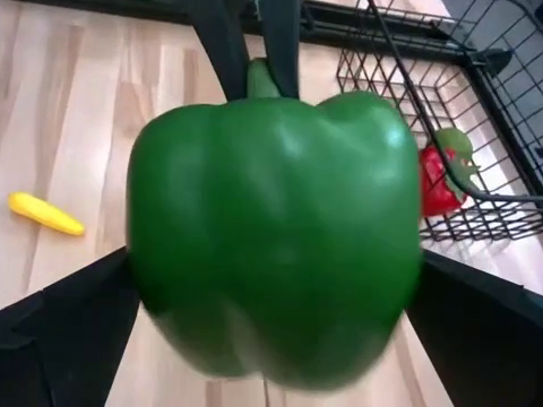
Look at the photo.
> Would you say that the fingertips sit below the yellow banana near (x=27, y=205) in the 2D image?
Yes.
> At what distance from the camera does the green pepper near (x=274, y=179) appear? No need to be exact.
7 centimeters.
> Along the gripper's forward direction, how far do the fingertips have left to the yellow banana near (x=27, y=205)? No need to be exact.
17 centimeters.
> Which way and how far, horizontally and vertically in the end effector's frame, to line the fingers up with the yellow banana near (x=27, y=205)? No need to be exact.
Left: 18 centimeters / down: 5 centimeters.
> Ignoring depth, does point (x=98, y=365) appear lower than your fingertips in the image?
Yes.
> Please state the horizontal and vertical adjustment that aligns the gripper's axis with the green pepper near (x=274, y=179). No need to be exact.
Left: 0 centimeters / up: 3 centimeters.
